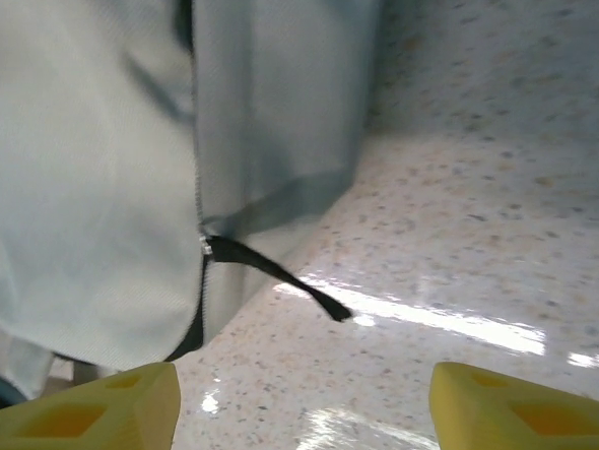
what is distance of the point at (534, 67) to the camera 4.7in
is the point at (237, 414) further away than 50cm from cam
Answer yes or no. No
